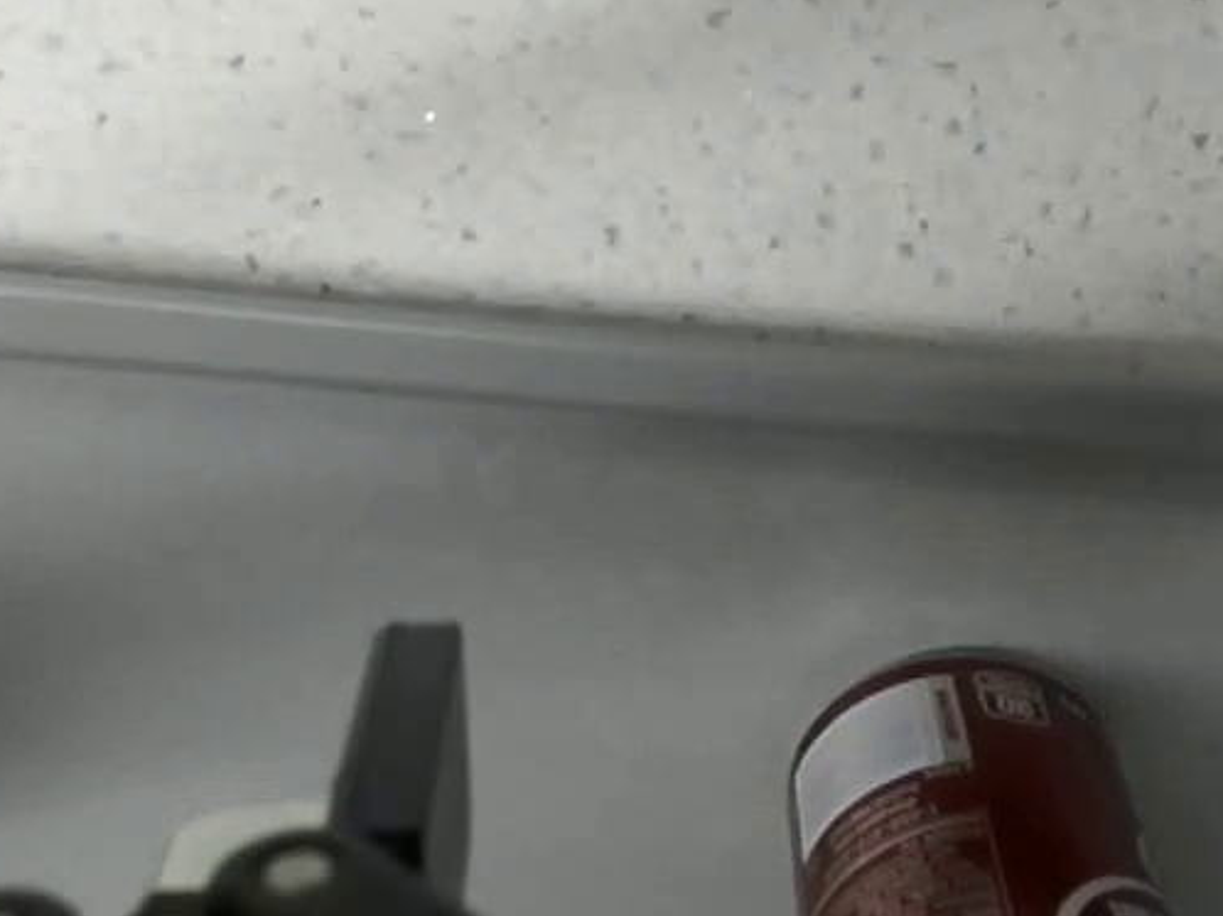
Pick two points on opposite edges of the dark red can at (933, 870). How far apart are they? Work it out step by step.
Real span: about 5.3 cm
Opposite edges: (795, 882), (1143, 854)
Apparent span = sqrt((1143 - 795)^2 + (882 - 854)^2) = 349 px
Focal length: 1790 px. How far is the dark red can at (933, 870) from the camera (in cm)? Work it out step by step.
Depth = focal length * real span / apparent span = 1790 * 5.3 / 349 = 27.2 cm
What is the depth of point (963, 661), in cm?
30.2
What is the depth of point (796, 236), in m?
0.276
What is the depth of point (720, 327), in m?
0.283
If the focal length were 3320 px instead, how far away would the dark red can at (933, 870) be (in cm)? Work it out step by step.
Depth = focal length * real span / apparent span = 3320 * 5.3 / 349 = 50.4 cm
